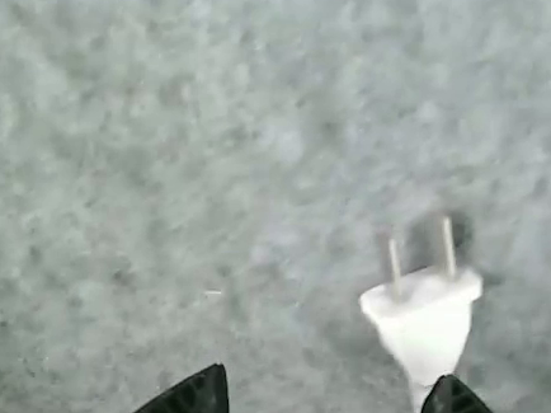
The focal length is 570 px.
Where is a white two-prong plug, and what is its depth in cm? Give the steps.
Location: (423, 315)
Edges: (379, 334), (483, 281)
Apparent size = √((483 − 379)² + (334 − 281)²) = 117 px
Real size ≈ 2.7 cm
Distance from the camera = focal length × real size / apparent size = 570 × 2.7 / 117 = 13.2 cm
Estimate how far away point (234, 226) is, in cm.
13.8
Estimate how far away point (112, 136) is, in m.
0.13
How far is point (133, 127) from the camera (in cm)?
13.1
